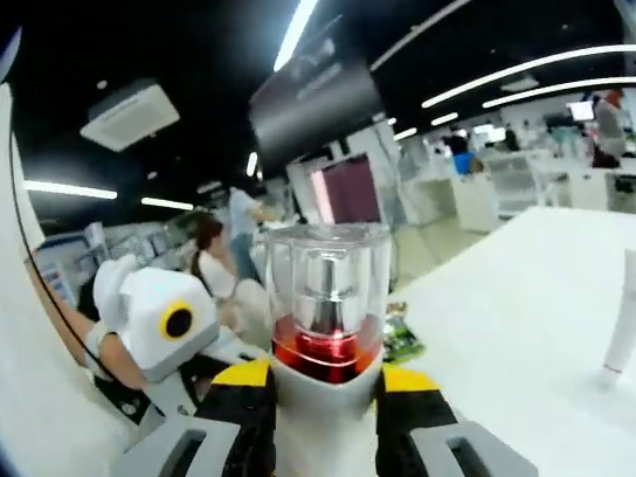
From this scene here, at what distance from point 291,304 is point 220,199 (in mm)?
5203

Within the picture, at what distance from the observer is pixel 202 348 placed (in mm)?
160

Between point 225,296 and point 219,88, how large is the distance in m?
2.481

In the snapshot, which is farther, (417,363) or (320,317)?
(417,363)

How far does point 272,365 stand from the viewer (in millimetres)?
91

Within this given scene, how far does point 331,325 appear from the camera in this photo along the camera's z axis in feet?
0.245

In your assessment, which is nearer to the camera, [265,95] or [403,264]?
[265,95]

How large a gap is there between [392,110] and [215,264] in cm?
476.3

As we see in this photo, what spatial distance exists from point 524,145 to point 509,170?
10.020 feet

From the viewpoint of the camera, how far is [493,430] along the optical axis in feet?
0.552

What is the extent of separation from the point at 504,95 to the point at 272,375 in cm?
528.8

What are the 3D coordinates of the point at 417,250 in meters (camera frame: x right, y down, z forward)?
(1.189, 0.139, 2.790)

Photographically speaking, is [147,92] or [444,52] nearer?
[147,92]

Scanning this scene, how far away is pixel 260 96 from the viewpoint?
88.2 centimetres

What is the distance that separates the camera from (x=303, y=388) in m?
0.078

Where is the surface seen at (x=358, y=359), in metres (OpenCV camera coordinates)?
(0.014, 0.041, 0.077)

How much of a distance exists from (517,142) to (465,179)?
241.5 cm

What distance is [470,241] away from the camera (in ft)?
7.974

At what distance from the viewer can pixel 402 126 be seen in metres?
4.596

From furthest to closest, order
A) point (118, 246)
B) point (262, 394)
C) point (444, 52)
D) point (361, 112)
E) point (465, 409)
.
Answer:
1. point (118, 246)
2. point (444, 52)
3. point (361, 112)
4. point (465, 409)
5. point (262, 394)

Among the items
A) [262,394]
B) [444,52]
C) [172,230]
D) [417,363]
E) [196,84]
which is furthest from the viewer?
[172,230]

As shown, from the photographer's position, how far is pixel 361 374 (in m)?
0.078

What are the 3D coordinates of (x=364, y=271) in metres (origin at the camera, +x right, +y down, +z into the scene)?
(0.015, 0.010, 0.077)
